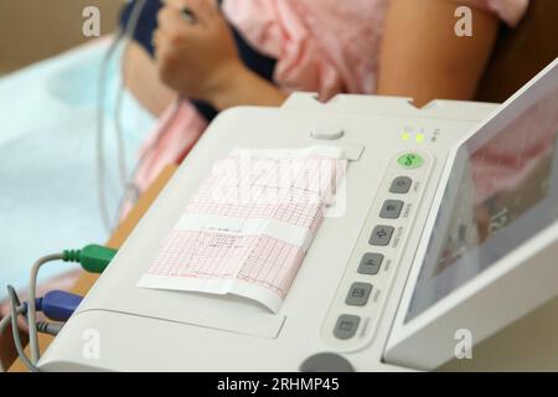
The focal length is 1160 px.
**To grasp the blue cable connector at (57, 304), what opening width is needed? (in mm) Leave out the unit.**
23

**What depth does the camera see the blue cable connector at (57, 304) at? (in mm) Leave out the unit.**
900

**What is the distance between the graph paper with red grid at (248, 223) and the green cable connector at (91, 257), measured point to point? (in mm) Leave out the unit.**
153

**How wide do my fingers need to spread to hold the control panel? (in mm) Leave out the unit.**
33

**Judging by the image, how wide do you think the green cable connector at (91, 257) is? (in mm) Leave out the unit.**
23

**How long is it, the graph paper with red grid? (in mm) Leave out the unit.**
177

